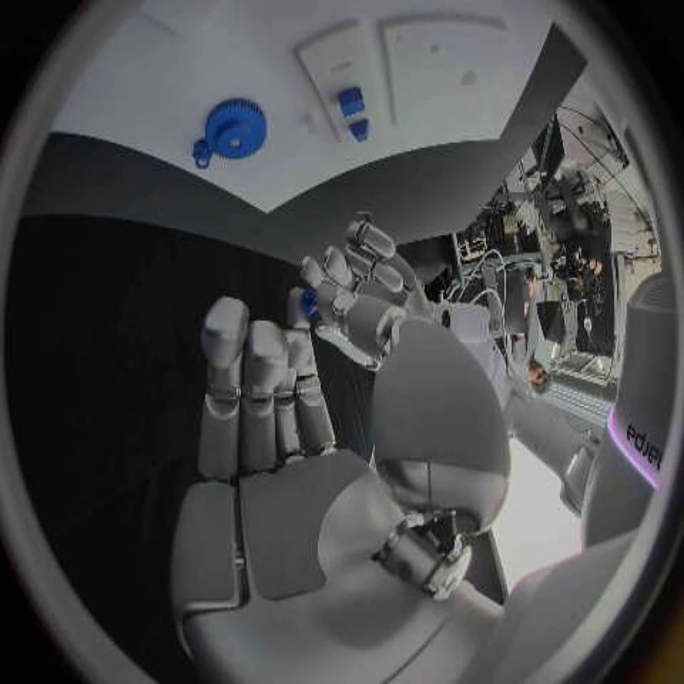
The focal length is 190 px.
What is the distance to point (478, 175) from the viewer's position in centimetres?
25.7

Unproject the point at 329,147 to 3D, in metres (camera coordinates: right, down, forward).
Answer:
(-0.010, -0.194, 0.195)

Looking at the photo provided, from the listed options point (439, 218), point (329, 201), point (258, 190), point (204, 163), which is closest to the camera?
point (204, 163)

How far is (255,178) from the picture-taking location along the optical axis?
0.704 ft

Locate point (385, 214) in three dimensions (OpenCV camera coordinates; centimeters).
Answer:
(11.4, -24.2, 41.5)

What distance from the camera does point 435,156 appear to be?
222mm

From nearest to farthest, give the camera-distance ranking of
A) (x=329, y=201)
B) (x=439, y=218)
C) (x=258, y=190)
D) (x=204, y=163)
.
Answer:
(x=204, y=163) → (x=258, y=190) → (x=329, y=201) → (x=439, y=218)

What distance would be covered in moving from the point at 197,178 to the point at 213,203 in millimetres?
61

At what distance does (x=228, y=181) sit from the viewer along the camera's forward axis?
0.653ft

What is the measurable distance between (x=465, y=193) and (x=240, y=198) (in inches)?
17.72

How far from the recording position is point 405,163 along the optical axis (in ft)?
0.80

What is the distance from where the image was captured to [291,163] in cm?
20.7

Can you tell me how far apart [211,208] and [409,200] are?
0.39 m

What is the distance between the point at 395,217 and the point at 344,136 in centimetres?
30.6

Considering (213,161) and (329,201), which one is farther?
(329,201)

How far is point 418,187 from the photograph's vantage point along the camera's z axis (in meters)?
0.31

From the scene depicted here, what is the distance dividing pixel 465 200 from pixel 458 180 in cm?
10.2

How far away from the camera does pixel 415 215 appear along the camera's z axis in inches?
17.22

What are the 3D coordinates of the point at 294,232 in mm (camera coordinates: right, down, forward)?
(-105, -207, 427)

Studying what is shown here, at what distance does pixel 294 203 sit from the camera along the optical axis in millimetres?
311

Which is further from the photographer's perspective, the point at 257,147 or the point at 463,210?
the point at 463,210

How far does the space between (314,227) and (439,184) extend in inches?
11.25

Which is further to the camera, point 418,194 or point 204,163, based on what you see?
point 418,194
